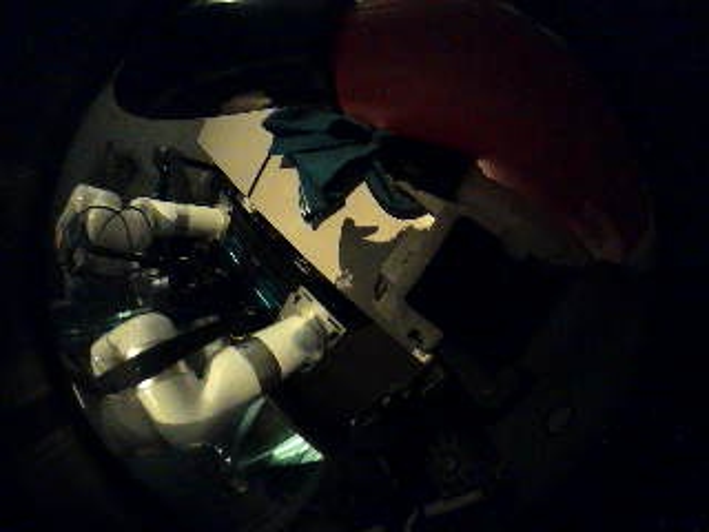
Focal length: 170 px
Judging by eye, point (395, 353) is 1083mm from the camera.
The camera is separated from point (313, 295) by 344mm.
As the crow flies, point (207, 231) to point (278, 315) is 362mm.
Of point (224, 134) and point (231, 380), the one nearer the lens is point (231, 380).
The depth of point (278, 315) is 391mm.
distance from point (286, 340) to point (224, 134) is roughly 750mm
In camera coordinates, point (207, 231) has a depth of 418mm.
